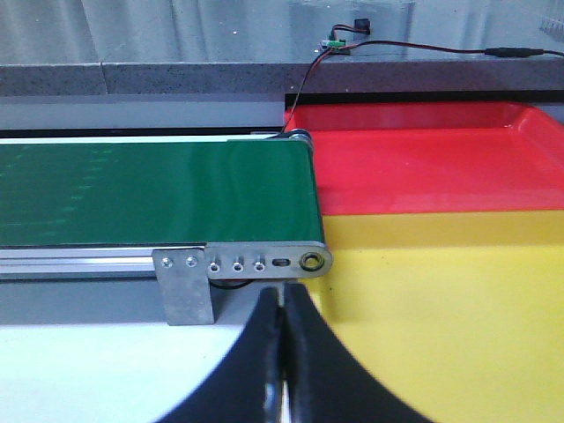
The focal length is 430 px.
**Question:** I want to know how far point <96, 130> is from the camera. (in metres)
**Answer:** About 0.591 metres from the camera.

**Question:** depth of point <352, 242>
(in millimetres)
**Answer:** Looks like 374 millimetres.

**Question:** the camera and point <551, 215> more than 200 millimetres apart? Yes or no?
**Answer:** yes

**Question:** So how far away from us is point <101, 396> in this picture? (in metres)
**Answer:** Somewhere near 0.267 metres.

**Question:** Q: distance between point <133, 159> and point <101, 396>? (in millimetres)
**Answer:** My estimate is 190 millimetres.

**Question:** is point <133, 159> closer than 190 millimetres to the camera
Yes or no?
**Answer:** no

